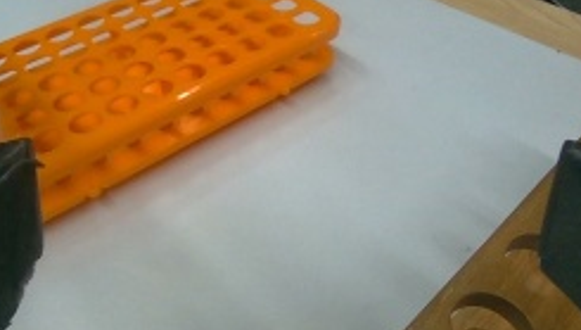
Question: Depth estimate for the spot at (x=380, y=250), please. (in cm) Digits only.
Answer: 27.5

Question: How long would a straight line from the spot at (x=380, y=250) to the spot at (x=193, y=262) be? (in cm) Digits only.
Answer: 9.6

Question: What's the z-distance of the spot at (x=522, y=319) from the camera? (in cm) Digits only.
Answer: 16.0

